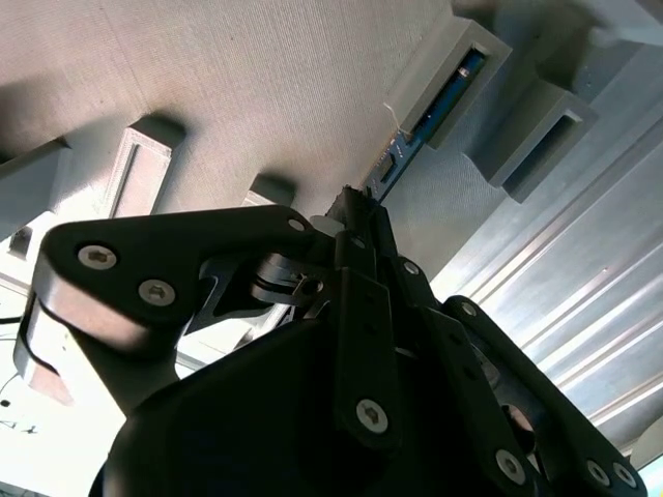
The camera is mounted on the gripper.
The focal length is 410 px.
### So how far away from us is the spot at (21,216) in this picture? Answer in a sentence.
Seen from the camera, the spot at (21,216) lies at a depth of 6.1 in.

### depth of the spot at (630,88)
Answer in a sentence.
From the lens, the spot at (630,88) is about 5.6 in away.

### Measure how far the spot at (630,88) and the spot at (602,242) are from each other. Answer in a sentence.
Taking depth into account, the spot at (630,88) and the spot at (602,242) are 2.6 in apart.

